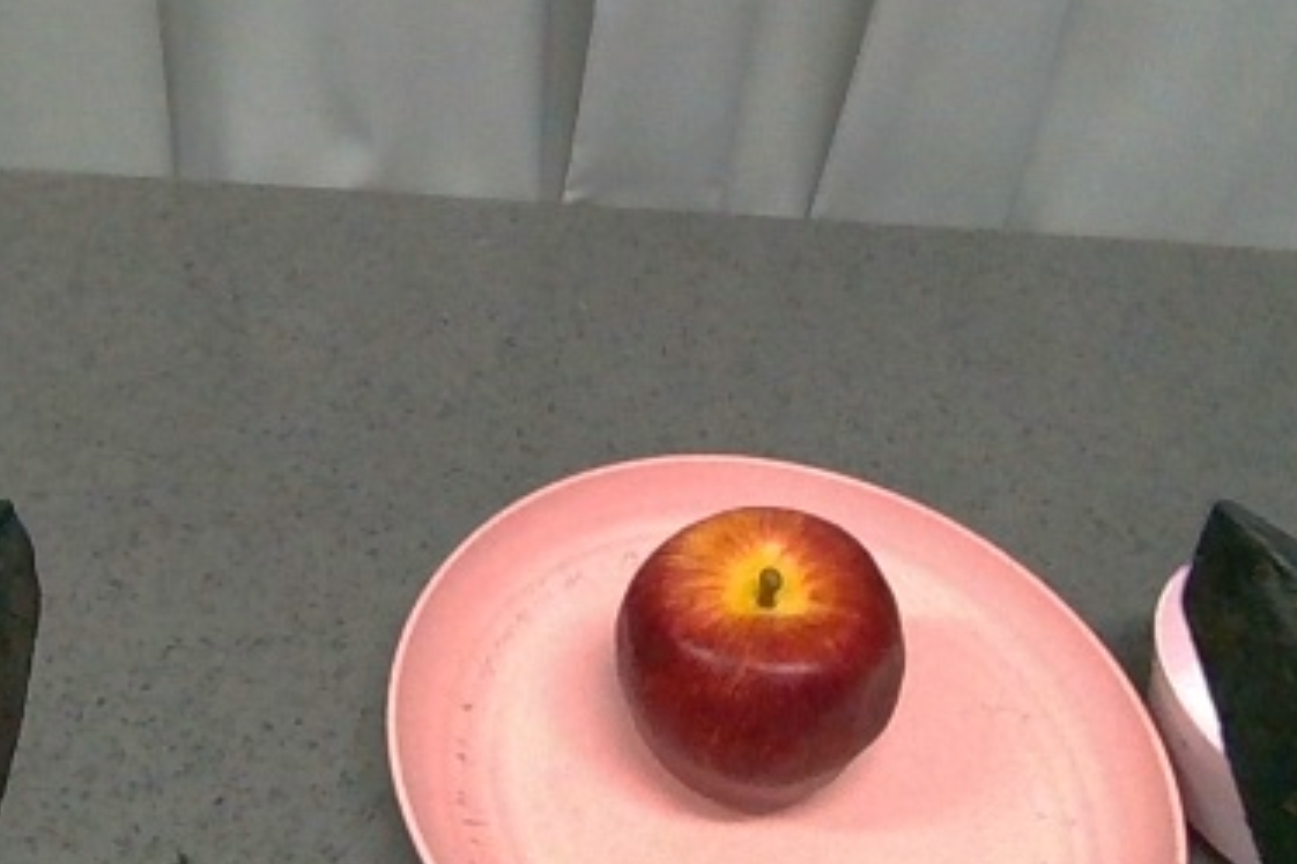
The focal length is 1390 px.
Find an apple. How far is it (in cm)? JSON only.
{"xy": [761, 622], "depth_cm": 37.5}
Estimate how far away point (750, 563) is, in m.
0.388
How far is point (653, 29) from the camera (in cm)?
64.4
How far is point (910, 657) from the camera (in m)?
0.452
